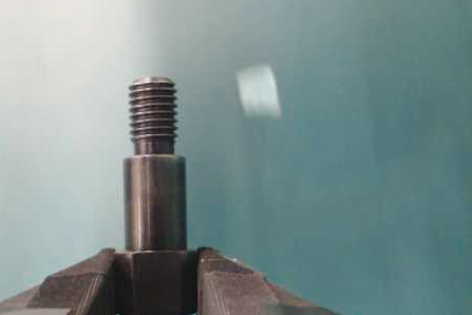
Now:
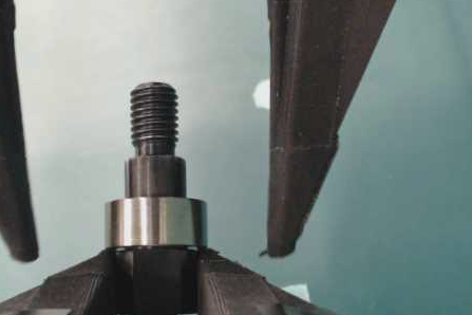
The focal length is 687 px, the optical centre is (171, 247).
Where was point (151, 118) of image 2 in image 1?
moved
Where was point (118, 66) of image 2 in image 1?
out of view
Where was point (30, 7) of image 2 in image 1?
out of view
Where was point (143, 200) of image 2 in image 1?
moved
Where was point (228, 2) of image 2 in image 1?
out of view
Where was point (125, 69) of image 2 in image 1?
out of view
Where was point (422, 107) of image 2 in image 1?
out of view
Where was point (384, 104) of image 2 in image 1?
out of view
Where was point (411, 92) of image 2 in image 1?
out of view
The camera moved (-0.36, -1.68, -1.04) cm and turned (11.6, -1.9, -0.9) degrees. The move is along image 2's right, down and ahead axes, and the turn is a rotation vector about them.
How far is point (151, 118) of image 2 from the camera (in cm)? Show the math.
In image 1: it moved, so can't triangulate
Depth by eye ≈ 16.2 cm
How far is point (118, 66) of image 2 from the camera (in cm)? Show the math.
In image 1: out of view, so can't triangulate
Depth by eye ≈ 28.8 cm
